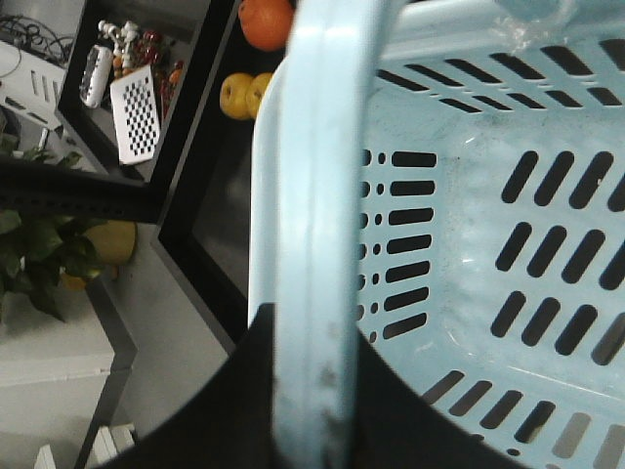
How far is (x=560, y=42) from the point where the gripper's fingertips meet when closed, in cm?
12.5

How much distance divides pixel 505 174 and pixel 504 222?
0.095 feet

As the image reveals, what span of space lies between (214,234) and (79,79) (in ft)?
2.744

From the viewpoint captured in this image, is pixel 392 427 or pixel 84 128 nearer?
pixel 392 427

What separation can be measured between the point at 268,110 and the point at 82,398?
2.556 metres

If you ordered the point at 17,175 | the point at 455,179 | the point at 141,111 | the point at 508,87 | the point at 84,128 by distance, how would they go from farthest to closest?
1. the point at 84,128
2. the point at 141,111
3. the point at 17,175
4. the point at 455,179
5. the point at 508,87

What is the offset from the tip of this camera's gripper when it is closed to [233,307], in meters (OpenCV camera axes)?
(-0.116, 0.128, 0.704)

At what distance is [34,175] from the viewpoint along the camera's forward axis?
832 millimetres

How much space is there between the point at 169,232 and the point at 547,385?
0.796 metres

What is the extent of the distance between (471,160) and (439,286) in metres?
0.084

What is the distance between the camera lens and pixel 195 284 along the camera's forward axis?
2.808ft

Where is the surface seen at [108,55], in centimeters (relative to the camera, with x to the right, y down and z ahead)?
(-52.0, -43.1, 130.9)

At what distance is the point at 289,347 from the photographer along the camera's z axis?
3.09 inches

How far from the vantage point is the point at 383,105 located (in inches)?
9.58

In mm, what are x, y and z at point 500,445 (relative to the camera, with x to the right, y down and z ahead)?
(102, 118, 249)

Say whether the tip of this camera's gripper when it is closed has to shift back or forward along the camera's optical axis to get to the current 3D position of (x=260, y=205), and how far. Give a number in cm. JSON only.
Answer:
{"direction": "forward", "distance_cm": 10.1}

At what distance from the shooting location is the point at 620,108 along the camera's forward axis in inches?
9.25

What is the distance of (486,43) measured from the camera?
0.164 m

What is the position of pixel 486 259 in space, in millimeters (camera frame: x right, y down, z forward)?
(115, 28, 302)

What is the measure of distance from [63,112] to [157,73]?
48.0cm

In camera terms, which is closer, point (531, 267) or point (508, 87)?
point (508, 87)

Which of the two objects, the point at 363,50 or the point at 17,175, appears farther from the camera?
the point at 17,175

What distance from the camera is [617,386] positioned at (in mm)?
259

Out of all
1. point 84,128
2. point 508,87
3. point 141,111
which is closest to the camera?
point 508,87

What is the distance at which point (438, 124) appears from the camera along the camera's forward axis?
10.99 inches

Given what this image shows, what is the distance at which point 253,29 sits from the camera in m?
0.789

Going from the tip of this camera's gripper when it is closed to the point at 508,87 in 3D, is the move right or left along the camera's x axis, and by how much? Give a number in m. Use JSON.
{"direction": "right", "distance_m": 0.094}
